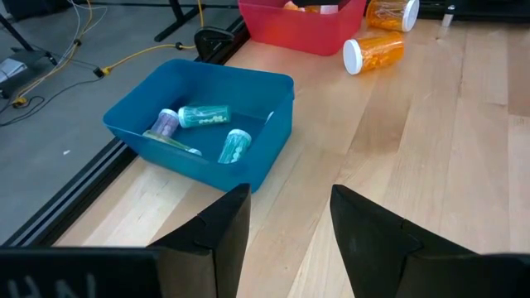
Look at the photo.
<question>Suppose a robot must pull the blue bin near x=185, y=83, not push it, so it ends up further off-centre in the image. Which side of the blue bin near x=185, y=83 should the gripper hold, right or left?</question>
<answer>Left.</answer>
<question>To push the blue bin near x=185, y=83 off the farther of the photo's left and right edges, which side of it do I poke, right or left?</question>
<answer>Left.</answer>
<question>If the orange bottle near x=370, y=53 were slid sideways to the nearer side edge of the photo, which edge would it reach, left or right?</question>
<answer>Right.</answer>
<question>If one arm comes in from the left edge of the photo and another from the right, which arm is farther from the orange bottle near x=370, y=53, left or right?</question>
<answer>Left.</answer>
